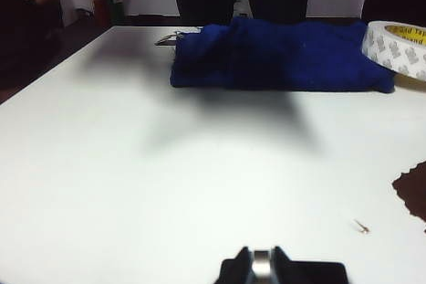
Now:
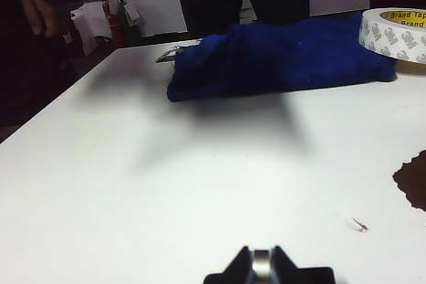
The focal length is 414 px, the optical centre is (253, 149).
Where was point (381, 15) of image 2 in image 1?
[386, 28]
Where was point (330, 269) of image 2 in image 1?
[342, 265]
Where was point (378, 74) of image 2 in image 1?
[378, 85]
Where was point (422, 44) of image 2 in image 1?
[424, 61]
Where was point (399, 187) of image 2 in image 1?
[398, 195]
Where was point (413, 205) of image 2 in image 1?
[412, 213]
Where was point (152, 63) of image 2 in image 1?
[152, 45]
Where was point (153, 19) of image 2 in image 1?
out of view
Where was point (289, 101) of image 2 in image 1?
[295, 100]
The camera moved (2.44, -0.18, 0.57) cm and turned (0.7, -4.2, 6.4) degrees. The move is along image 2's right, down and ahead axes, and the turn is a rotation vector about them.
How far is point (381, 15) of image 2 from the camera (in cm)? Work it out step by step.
Match in image 1: (386, 28)
Lens distortion: small
With the camera's turn undone = (386, 28) rotated by (-0.7, 4.2, -6.4) degrees = (405, 14)
Parallax in x = 405 - 381 = 24 px
Pixels from centre = 405 - 253 = 152 px
Depth = (focal length × move right - pixels from centre × move ahead) / parallax = (414 × 2.44 - 152 × 0.57) / 24 = (1010.16 - 86.64) / 24 = 923.52 / 24 = 38.5 cm
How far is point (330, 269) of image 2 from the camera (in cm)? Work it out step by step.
Match in image 1: (342, 265)
Lens distortion: small
With the camera's turn undone = (342, 265) rotated by (-0.7, 4.2, -6.4) degrees = (388, 260)
Parallax in x = 388 - 330 = 58 px
Pixels from centre = 388 - 253 = 135 px
Depth = (focal length × move right - pixels from centre × move ahead) / parallax = (414 × 2.44 - 135 × 0.57) / 58 = (1010.16 - 76.95) / 58 = 933.21 / 58 = 16.1 cm
